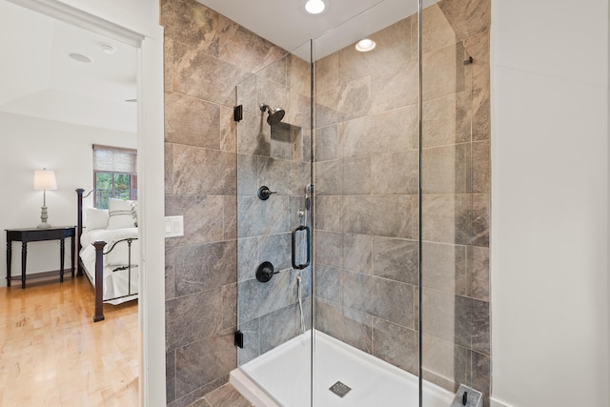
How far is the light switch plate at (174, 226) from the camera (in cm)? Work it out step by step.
Opposite edges: (174, 215), (174, 237)
True span ~ 11.8 cm
Span in pixels = 237 - 215 = 22 px
Focal length ~ 280 px
Distance = focal length * true span / span in pixels = 280 * 11.8 / 22 = 150.2 cm
